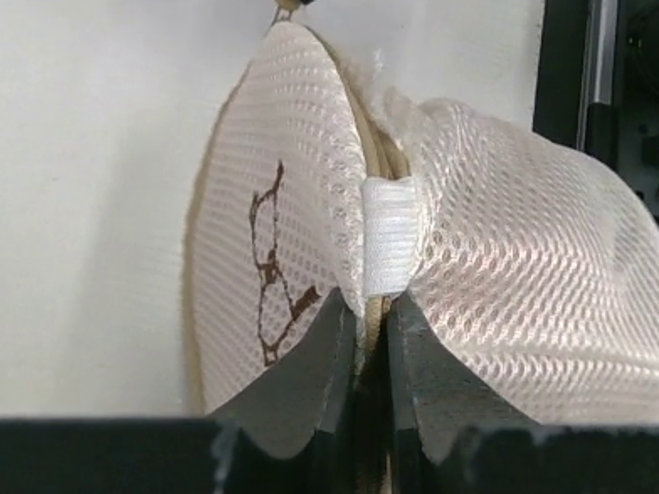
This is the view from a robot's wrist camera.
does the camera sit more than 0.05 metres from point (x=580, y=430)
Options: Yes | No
No
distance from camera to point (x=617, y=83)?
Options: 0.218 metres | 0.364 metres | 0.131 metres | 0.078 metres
0.364 metres
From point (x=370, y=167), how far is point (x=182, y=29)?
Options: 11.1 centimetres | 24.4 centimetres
24.4 centimetres
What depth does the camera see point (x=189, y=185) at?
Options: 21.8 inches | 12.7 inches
12.7 inches
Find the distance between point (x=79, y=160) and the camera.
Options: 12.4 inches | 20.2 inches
12.4 inches
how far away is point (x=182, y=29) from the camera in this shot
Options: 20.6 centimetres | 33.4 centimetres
33.4 centimetres
